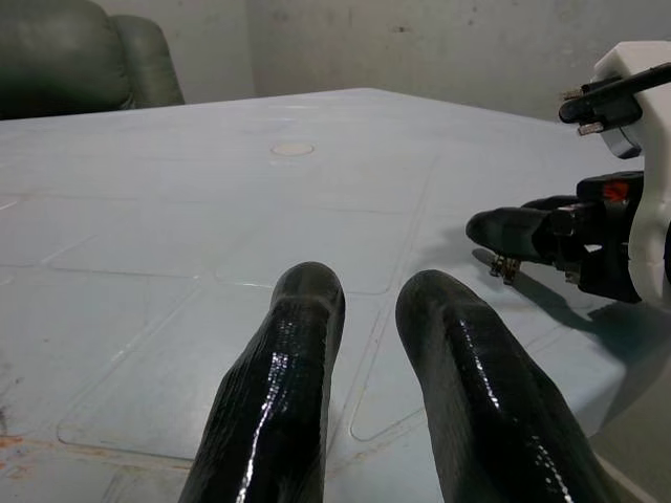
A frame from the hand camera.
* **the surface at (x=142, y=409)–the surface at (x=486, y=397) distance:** 15.4 centimeters.
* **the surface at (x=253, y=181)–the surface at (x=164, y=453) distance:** 28.3 centimeters.
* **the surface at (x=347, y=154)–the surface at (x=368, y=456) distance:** 36.6 centimeters.
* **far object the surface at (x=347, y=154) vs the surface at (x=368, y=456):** The surface at (x=347, y=154).
